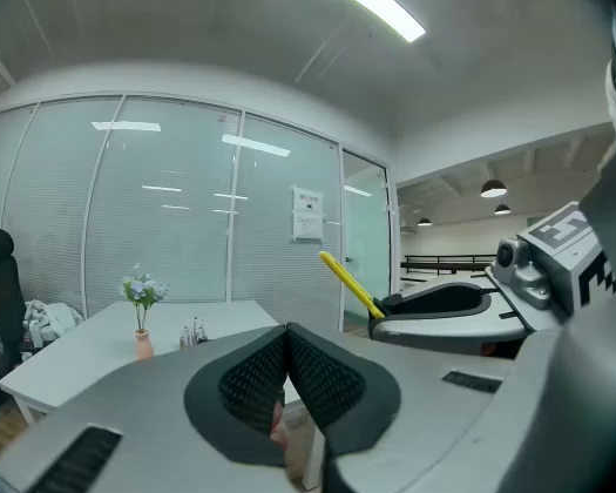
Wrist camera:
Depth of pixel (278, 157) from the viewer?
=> About 1.5 m from the camera.
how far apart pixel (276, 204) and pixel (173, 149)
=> Close to 1.0 m.
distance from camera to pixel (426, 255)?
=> 4.1 m, roughly.
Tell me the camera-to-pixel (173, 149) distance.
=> About 1.0 m from the camera.
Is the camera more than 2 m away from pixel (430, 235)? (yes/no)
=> Yes.
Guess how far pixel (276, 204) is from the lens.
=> About 1.5 m from the camera.
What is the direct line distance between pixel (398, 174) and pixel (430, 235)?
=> Approximately 2.5 m.
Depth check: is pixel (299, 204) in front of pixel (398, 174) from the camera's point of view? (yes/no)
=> Yes.
